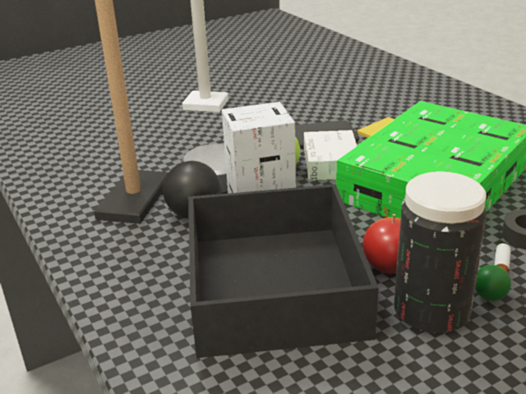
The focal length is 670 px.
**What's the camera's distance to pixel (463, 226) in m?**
0.554

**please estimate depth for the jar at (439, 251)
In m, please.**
0.564

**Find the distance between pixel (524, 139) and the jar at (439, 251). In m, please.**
0.345

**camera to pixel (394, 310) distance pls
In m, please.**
0.646

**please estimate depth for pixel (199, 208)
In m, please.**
0.733

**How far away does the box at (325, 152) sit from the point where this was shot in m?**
0.880

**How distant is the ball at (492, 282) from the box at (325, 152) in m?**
0.315

